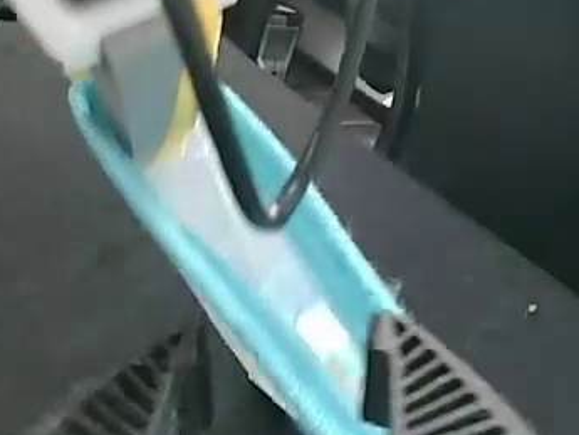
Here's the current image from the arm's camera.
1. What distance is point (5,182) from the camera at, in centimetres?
42.3
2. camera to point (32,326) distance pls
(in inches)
13.2
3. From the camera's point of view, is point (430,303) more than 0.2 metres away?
yes
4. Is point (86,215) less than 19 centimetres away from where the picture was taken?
no
